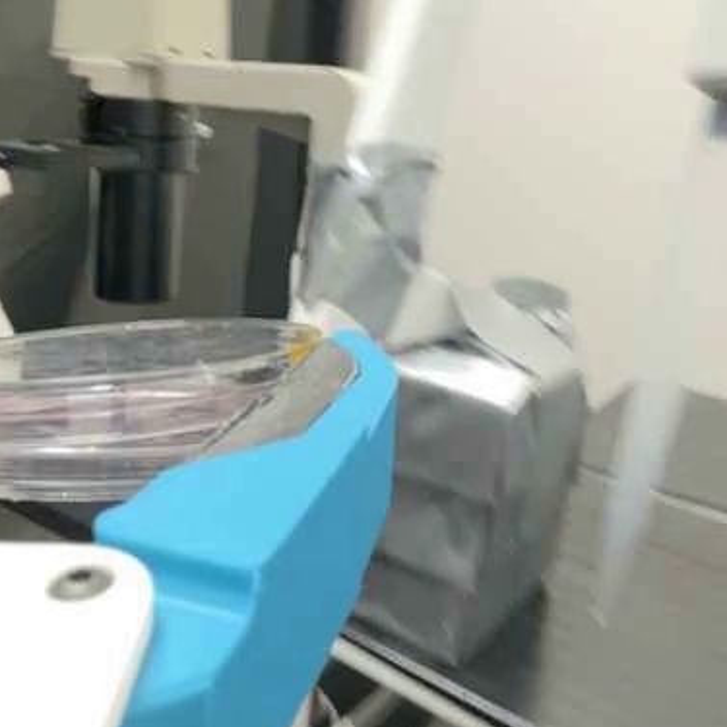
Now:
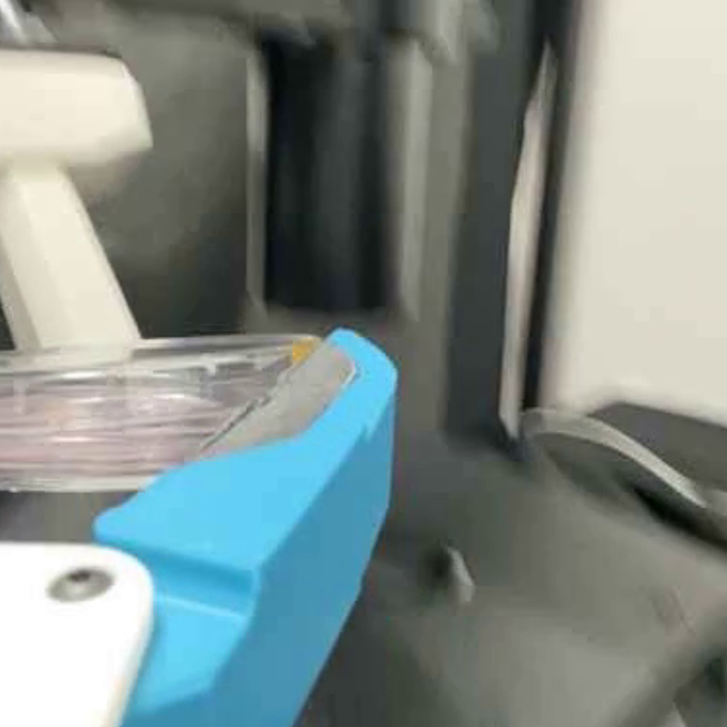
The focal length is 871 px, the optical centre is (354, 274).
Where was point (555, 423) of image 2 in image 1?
hidden
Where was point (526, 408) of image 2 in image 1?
hidden
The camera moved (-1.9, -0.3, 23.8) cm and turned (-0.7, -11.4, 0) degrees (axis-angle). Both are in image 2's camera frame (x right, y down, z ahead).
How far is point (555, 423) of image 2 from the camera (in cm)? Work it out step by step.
Match in image 1: hidden, so can't triangulate
Depth ≈ 77.5 cm
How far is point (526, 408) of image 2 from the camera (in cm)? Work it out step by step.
Match in image 1: hidden, so can't triangulate
Depth ≈ 100.2 cm
